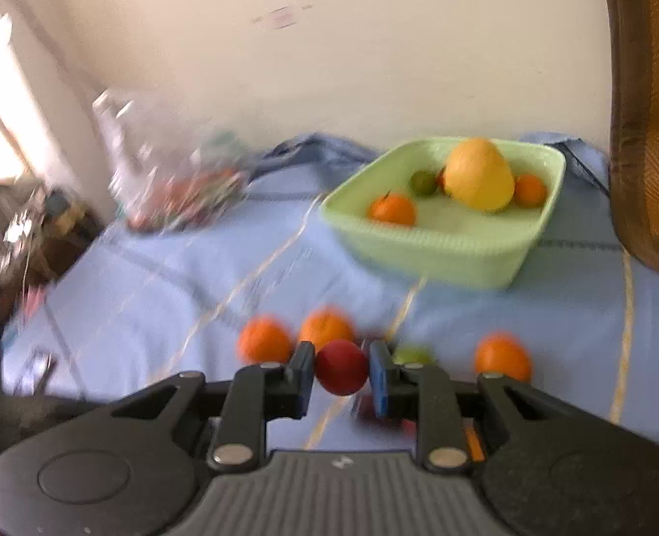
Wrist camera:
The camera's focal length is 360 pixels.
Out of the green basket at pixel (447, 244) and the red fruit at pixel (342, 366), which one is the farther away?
Of the green basket at pixel (447, 244) and the red fruit at pixel (342, 366), the one farther from the camera is the green basket.
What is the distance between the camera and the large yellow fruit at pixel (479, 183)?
From the viewpoint of this photo, the large yellow fruit at pixel (479, 183) is 26.6 cm away.
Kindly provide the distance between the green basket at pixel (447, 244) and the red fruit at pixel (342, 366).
A string stretched from the green basket at pixel (447, 244) to the red fruit at pixel (342, 366) would measure 11.0 cm.
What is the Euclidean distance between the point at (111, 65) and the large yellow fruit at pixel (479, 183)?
A string stretched from the point at (111, 65) to the large yellow fruit at pixel (479, 183) would measure 69.9 cm.
